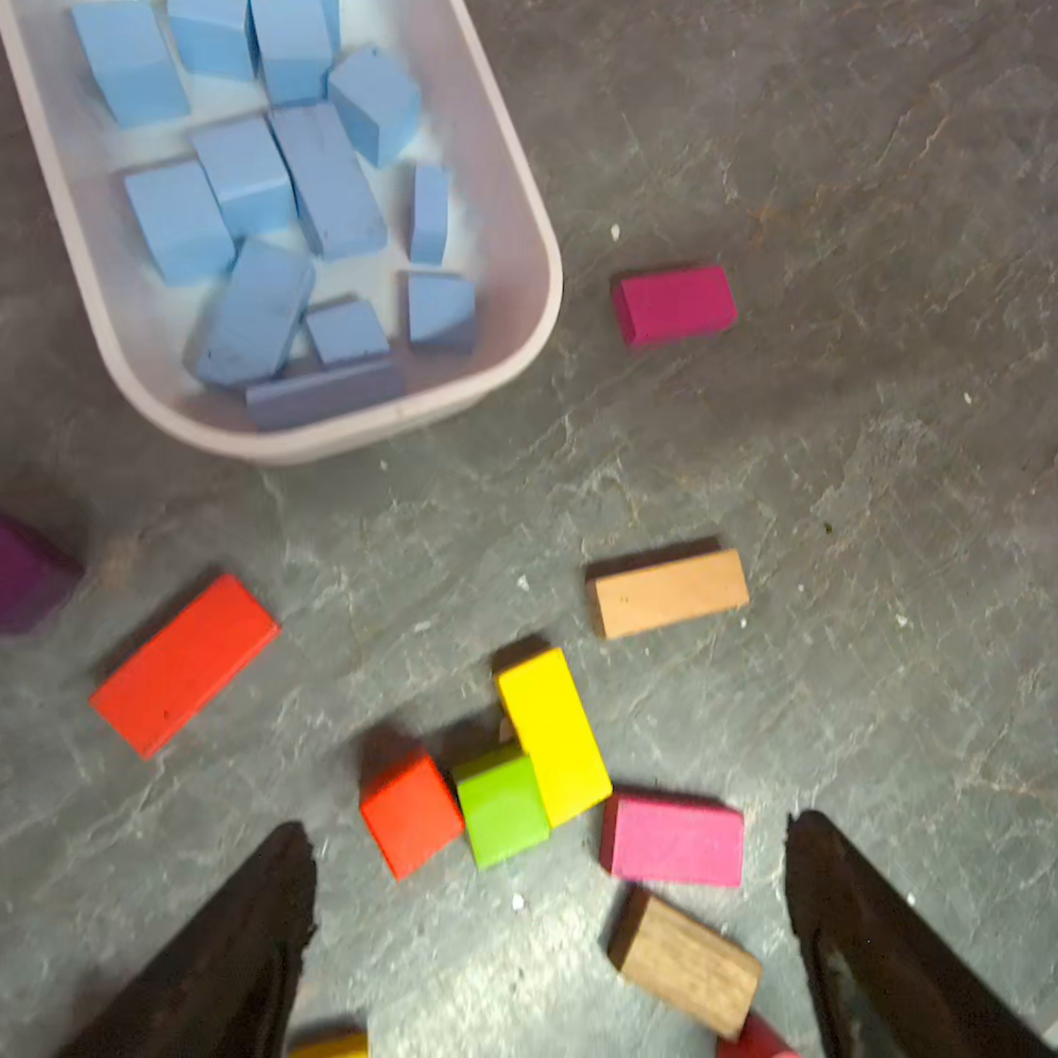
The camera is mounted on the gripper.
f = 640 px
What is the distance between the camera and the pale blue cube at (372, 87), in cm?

28.6 centimeters.

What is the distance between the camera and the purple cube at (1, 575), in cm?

21.5 centimeters.

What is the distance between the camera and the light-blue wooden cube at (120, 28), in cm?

25.9 centimeters.

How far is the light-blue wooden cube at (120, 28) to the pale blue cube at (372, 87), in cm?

9.9 centimeters.

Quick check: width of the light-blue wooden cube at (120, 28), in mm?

30 millimeters.

